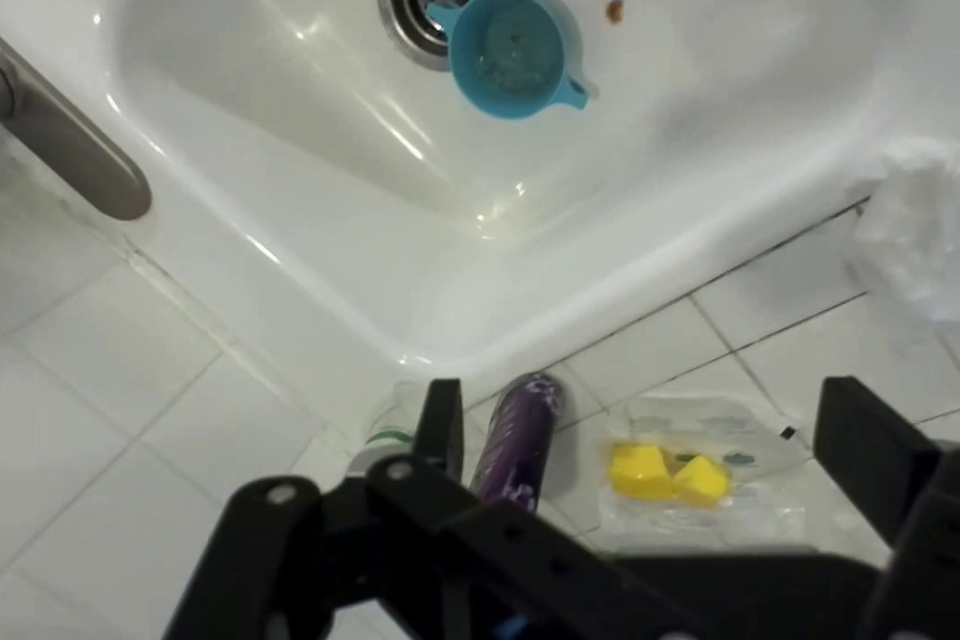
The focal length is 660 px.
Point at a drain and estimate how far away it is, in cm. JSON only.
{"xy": [417, 35], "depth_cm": 56.4}
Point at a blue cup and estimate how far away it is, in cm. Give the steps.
Pixel: (509, 46)
Edges: (452, 73), (565, 37)
Span in the image = √((565 - 452)² + (73 - 37)²) = 119 px
Real span ≈ 9.2 cm
Depth = focal length · real span / span in the image = 660 · 9.2 / 119 = 51.0 cm
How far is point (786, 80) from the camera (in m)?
0.44
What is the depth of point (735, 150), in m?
0.45
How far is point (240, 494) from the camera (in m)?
0.11
